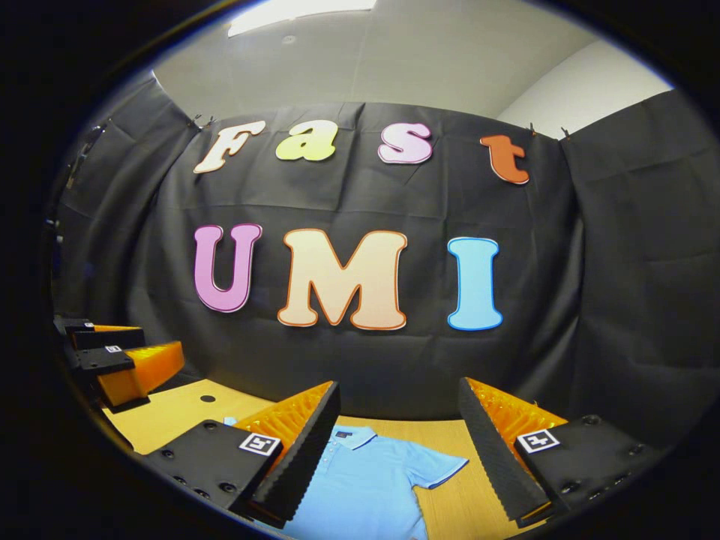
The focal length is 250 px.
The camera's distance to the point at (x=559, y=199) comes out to 71.1 cm.
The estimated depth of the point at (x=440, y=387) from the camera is 57.4 cm.
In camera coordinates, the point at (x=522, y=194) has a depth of 72.9 cm.
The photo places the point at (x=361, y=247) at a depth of 67.9 cm.
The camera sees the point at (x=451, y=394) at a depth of 56.8 cm.
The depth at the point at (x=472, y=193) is 73.3 cm.
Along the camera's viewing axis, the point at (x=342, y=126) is 82.3 cm out.
